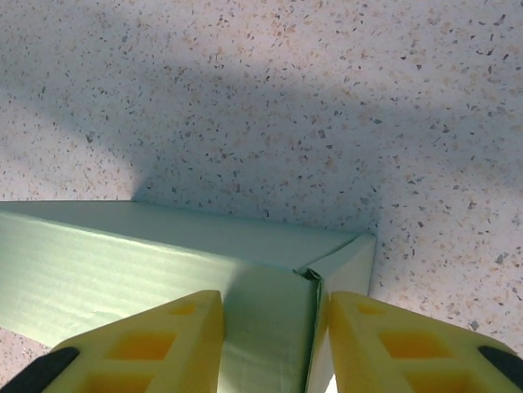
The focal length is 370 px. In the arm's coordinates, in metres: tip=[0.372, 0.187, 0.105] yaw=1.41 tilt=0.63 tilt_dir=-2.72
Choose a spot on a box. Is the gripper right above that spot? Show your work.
Box: pixel (62, 268)
Going straight down, the gripper lands at: (275, 309)
Offset right in the picture ≈ -0.078 m
Offset up in the picture ≈ 0.006 m
Picture right, in the arm's axes = (cos(yaw), sin(yaw)) = (cos(1.41), sin(1.41)) = (0.160, 0.987)
Picture up, in the arm's axes = (-sin(yaw), cos(yaw)) = (-0.987, 0.160)
Move = offset right · picture right + offset up · picture up = -0.078 · (0.160, 0.987) + 0.006 · (-0.987, 0.160) = (-0.018, -0.076) m
Goal = tip + move = (0.372, 0.187) + (-0.018, -0.076) = (0.354, 0.111) m
Length of the move = √((-0.018)² + (-0.076)²) = 0.078 m
Lined up (within 0.02 m)? 0.078 ≥ 0.02, so no
